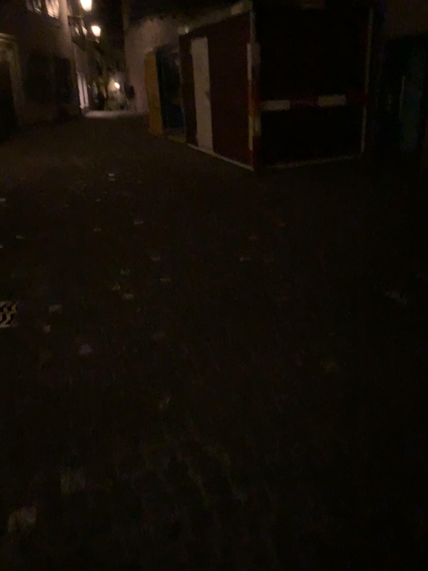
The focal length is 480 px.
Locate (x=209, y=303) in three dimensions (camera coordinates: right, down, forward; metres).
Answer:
(-0.02, 0.16, 3.18)

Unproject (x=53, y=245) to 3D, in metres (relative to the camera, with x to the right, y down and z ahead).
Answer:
(-1.56, -0.33, 4.65)

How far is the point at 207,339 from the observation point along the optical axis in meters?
2.75

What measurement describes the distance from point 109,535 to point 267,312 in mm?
1703

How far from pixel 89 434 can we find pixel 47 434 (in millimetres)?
189

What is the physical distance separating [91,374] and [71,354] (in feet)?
0.90

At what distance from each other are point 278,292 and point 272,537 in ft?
6.23

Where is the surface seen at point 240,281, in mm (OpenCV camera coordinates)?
(203, 13, 3492)

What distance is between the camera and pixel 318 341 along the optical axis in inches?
104

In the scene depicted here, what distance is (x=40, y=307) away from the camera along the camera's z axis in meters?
3.31

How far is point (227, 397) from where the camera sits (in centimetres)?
223

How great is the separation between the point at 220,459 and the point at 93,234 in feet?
11.4

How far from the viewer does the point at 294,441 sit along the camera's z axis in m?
1.93

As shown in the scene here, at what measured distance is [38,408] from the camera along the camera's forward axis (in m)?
2.24

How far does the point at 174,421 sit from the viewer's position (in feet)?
6.84

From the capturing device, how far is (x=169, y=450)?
6.31ft

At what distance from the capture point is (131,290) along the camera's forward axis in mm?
3480
